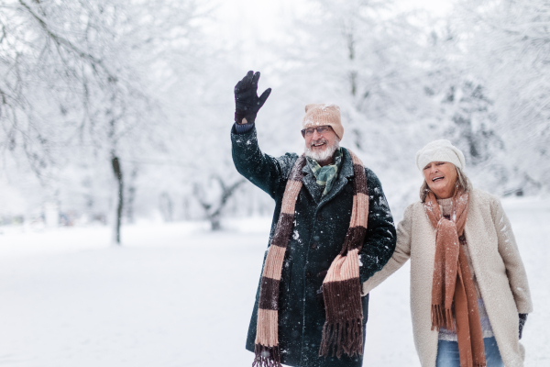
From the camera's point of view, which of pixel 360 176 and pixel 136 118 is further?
pixel 136 118

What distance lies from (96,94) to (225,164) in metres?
9.90

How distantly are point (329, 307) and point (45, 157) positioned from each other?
5.12 m

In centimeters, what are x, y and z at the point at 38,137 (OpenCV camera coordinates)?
(-314, -61, 498)

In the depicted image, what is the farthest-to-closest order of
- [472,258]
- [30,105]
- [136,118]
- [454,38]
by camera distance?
1. [454,38]
2. [136,118]
3. [30,105]
4. [472,258]

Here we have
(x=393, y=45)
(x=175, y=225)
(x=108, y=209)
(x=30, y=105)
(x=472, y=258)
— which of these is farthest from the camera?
(x=108, y=209)

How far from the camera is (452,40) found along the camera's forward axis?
7.62m

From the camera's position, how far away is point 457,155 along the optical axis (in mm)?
2139

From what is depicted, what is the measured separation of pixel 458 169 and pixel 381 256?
74 cm

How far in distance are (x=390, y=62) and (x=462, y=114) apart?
11.0ft

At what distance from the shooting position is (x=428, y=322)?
2.03 metres

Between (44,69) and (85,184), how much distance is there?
24439mm

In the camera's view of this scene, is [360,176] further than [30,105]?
No

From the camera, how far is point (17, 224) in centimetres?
1131

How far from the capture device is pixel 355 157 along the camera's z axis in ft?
7.22

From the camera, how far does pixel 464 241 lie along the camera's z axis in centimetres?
205

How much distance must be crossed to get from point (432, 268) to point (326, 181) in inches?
29.7

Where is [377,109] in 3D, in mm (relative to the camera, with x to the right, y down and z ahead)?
(2864, -2068, 10516)

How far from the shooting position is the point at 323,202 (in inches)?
77.6

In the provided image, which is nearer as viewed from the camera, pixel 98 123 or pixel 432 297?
pixel 432 297

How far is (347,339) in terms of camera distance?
70.6 inches

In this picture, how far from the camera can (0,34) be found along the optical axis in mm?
4016

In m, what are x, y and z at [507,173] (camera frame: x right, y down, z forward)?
(7.03, -0.29, 11.36)
